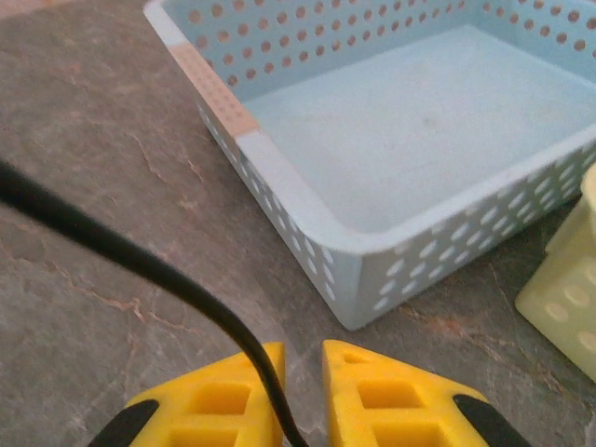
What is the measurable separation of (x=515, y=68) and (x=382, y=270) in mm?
264

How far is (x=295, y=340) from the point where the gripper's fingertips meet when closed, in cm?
7.6

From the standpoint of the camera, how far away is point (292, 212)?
10.3 cm

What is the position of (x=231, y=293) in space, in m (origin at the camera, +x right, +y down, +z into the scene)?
(-0.035, 0.037, 0.183)

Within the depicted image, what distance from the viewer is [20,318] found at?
18.0cm

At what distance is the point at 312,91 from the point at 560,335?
0.726 feet

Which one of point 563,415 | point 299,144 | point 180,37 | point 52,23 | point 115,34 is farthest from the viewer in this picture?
point 52,23

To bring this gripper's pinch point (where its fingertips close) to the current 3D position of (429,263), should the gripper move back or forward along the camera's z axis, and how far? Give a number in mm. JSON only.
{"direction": "forward", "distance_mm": 48}

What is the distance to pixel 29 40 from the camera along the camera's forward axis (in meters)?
0.374

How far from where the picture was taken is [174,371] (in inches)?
6.33

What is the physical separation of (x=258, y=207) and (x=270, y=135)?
62 mm

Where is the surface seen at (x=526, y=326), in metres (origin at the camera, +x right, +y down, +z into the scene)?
(0.102, 0.048, 0.164)

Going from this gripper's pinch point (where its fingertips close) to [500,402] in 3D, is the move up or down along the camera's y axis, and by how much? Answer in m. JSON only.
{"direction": "down", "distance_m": 0.039}

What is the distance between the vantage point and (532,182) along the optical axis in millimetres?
131

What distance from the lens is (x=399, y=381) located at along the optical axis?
0.235ft

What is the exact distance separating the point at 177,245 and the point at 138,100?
6.26 inches

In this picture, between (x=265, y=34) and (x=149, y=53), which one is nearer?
(x=265, y=34)

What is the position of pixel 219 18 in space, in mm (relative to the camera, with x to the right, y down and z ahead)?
(-52, -128, 229)

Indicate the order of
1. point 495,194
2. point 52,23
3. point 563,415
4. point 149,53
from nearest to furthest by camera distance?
1. point 495,194
2. point 563,415
3. point 149,53
4. point 52,23

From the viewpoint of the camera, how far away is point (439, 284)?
7.07 inches

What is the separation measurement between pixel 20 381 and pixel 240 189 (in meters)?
0.142

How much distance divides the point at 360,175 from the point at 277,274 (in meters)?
0.082

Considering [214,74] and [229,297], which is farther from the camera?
[229,297]

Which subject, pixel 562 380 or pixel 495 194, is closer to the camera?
pixel 495 194

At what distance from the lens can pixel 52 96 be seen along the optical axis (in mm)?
306

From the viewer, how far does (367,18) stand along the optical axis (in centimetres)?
28.7

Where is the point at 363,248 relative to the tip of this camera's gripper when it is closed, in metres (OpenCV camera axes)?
(0.016, -0.028, 0.002)
